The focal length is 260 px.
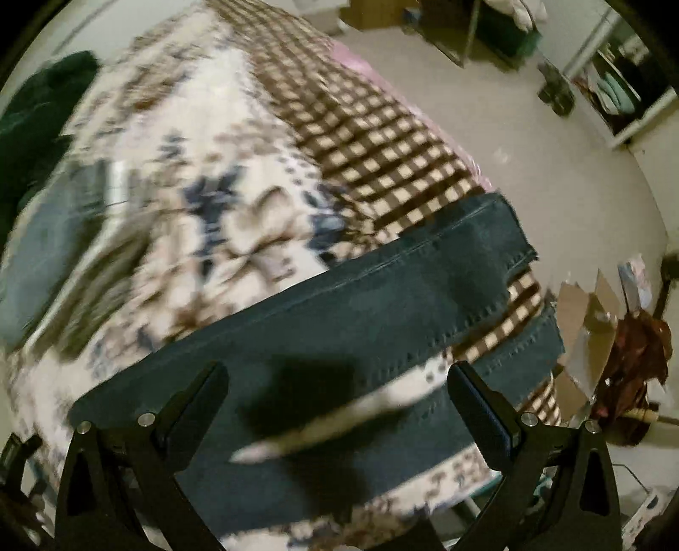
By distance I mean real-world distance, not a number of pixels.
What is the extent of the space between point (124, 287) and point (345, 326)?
0.372 metres

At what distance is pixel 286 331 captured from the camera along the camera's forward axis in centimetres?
33.3

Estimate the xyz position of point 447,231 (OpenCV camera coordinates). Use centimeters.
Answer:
(15.1, -7.8, 33.9)

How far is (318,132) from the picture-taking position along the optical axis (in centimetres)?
36.6

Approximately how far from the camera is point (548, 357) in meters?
0.333

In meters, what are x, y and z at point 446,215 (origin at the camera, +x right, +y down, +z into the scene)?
(0.152, -0.102, 0.343)

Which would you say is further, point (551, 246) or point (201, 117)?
point (551, 246)

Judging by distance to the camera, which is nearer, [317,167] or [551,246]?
[317,167]

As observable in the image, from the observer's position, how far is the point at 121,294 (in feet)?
1.069

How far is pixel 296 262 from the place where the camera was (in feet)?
1.121

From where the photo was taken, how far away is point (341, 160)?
1.172 feet

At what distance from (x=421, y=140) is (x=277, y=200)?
0.251 metres

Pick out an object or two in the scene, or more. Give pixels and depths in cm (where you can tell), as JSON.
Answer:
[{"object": "open cardboard box", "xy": [586, 310]}, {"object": "jeans", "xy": [361, 305], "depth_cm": 33.7}, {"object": "brown checked blanket", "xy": [382, 140], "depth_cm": 36.0}]

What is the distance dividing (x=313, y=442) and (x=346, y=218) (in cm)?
31.9

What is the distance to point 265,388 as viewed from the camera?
325 millimetres

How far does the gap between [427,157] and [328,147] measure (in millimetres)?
155

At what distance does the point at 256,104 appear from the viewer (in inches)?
14.92
